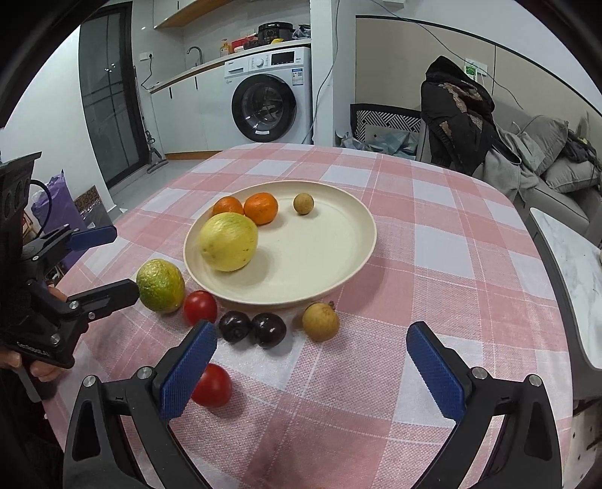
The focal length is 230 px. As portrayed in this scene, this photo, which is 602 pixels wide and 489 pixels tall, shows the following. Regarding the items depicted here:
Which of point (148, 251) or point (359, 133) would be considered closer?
point (148, 251)

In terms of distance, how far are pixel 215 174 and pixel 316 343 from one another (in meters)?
0.405

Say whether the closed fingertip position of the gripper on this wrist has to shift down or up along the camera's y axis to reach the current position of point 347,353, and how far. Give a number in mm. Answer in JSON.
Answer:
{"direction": "down", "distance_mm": 36}

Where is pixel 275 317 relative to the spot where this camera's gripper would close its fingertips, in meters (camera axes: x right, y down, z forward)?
(-0.029, 0.007, 0.040)

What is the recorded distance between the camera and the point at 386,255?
24.0 cm

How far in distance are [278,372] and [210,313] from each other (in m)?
0.071

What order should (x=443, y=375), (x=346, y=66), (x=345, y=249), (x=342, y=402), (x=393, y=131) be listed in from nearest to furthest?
(x=443, y=375), (x=342, y=402), (x=345, y=249), (x=346, y=66), (x=393, y=131)

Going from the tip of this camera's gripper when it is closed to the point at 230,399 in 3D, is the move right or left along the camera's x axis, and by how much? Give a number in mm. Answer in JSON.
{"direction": "left", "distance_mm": 60}

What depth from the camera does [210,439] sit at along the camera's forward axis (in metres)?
0.113

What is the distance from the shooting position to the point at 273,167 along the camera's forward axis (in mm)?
428

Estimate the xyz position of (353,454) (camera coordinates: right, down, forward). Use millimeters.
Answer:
(27, 127, 108)

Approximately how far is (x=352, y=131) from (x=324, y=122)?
1.591 ft

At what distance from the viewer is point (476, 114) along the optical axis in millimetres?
710

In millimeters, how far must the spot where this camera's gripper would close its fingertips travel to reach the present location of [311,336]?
40

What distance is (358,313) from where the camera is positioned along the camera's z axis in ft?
0.627

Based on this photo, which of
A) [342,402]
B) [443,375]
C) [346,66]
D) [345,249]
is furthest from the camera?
[346,66]

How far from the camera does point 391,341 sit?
17.0cm

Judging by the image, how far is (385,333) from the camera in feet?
0.574

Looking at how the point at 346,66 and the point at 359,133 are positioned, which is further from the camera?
the point at 359,133

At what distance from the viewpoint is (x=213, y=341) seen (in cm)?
10.4

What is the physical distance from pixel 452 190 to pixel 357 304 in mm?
318

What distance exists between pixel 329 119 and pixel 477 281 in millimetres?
1381

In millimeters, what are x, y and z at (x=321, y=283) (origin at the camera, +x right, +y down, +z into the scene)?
(9, 22, 213)

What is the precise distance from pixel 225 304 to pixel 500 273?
1.015ft

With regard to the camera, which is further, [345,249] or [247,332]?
[345,249]

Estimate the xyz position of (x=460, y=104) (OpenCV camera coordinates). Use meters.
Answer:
(0.662, -0.692, 0.687)

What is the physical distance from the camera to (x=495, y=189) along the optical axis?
380mm
